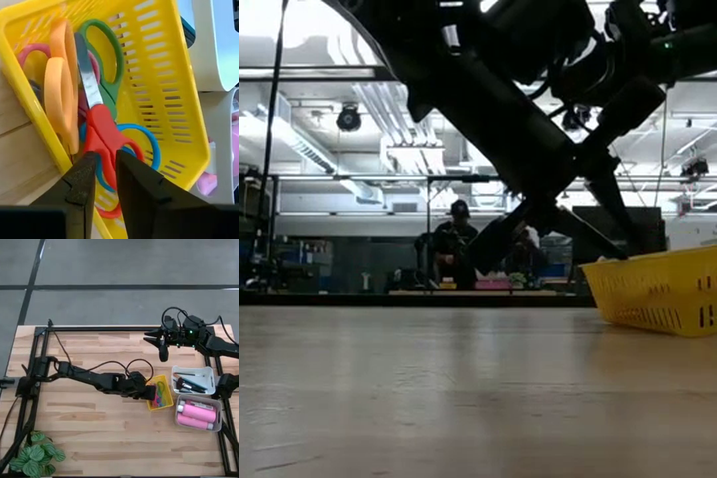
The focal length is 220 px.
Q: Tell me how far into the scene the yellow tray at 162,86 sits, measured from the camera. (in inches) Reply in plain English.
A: Approximately 7.2 inches.
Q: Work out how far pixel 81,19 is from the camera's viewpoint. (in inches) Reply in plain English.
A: Looks like 5.8 inches.
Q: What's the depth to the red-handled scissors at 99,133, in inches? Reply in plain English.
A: Close to 5.1 inches.
